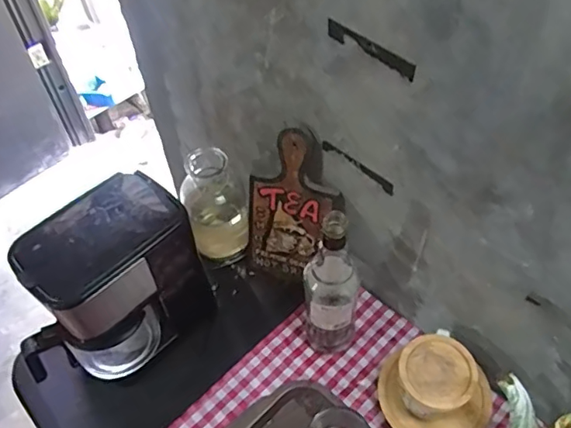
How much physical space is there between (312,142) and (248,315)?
32.1 cm

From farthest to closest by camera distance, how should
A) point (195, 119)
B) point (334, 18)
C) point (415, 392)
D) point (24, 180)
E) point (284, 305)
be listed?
point (24, 180)
point (195, 119)
point (284, 305)
point (415, 392)
point (334, 18)

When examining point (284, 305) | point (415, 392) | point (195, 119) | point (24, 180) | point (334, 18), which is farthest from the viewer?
point (24, 180)

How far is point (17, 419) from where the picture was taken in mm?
1513

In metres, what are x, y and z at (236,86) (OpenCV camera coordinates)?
(-0.077, -0.202, 0.841)

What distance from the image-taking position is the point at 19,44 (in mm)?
1964

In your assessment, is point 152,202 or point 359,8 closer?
point 359,8

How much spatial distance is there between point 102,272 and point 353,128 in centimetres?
35.1

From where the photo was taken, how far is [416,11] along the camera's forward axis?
50.1cm

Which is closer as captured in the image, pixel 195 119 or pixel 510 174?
pixel 510 174

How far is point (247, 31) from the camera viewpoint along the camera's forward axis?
2.358 feet

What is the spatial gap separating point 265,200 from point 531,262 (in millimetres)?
402

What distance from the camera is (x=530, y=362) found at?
67.2cm

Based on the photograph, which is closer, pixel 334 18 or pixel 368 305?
pixel 334 18

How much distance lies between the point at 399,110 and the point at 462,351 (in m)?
0.334

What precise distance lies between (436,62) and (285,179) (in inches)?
12.76

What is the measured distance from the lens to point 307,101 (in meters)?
0.712

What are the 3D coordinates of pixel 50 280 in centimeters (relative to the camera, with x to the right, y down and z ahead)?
(-27.1, 7.7, 62.7)

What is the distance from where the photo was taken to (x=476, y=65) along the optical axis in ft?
1.582

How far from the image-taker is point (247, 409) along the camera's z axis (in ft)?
2.500

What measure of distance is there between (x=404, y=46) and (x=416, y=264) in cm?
32.9

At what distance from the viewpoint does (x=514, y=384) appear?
58.8cm

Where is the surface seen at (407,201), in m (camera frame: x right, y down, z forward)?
(0.159, -0.016, 0.680)
